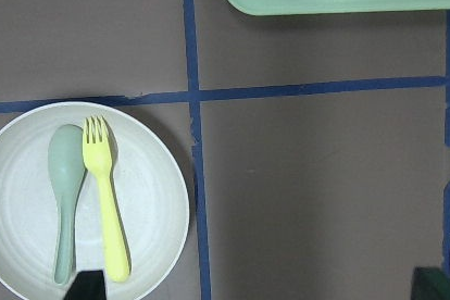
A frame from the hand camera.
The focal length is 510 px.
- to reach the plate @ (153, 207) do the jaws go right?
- Nope
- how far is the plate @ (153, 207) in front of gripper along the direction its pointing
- Around 0.309 m
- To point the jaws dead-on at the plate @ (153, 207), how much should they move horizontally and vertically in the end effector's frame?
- 0.082 m left, 0.072 m down
